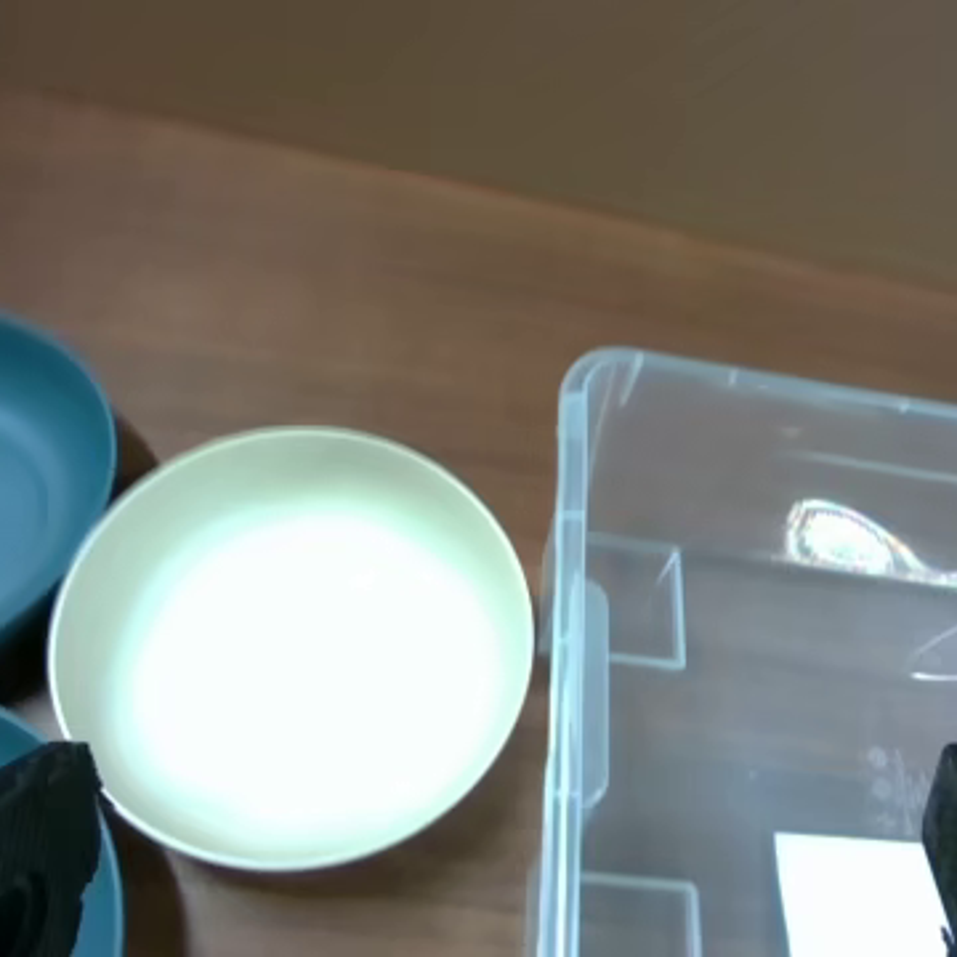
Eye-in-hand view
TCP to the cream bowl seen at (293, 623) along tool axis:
0.27 metres
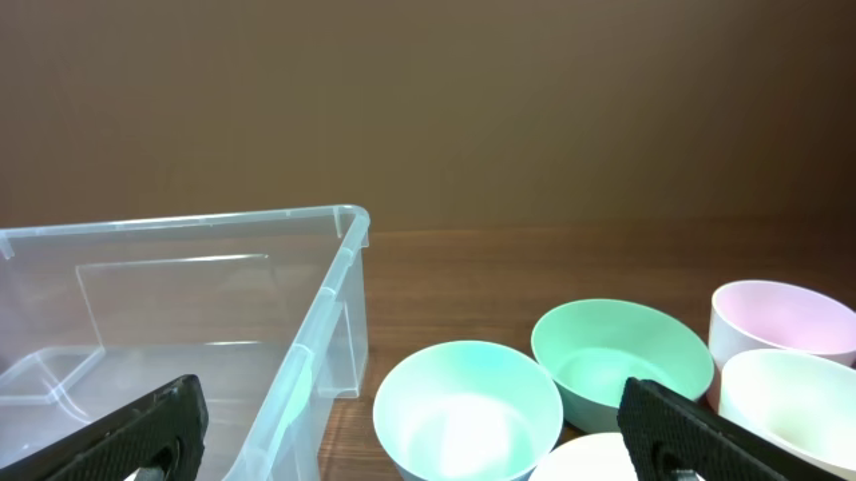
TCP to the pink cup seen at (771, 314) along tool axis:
0.18 metres
